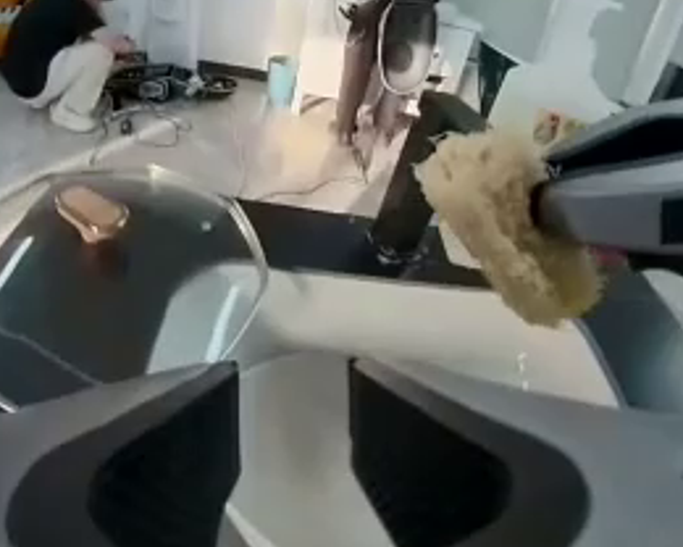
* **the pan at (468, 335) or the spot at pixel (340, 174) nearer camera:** the pan at (468, 335)
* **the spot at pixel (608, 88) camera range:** 2.6 m
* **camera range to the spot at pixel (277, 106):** 2.2 m
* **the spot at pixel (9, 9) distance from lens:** 1.5 m
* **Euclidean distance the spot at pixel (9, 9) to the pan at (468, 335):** 2.9 m
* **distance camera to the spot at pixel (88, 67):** 1.4 m
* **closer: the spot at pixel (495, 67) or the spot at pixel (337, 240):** the spot at pixel (337, 240)
